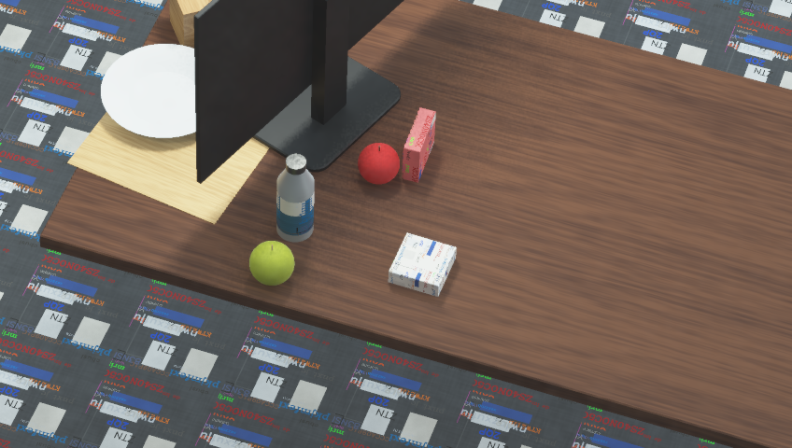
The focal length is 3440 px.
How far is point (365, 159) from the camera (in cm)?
512.3
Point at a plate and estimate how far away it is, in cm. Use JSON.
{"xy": [152, 91], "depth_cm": 525.7}
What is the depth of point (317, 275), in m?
5.039
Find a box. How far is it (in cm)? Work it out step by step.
Position in the image: (422, 264)
Endpoints: (396, 256), (448, 272)
Apparent span = sqrt((448 - 396)**2 + (272 - 256)**2) = 54 px
Physical span ~ 8.1 cm
Depth = focal length * physical span / apparent span = 3440 * 8.1 / 54 = 516.0 cm
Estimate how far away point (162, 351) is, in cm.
596.6
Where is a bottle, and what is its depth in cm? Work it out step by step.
Position in the image: (295, 201)
Endpoints: (276, 197), (313, 197)
Apparent span = 313 - 276 = 37 px
Physical span ~ 5.3 cm
Depth = focal length * physical span / apparent span = 3440 * 5.3 / 37 = 492.8 cm
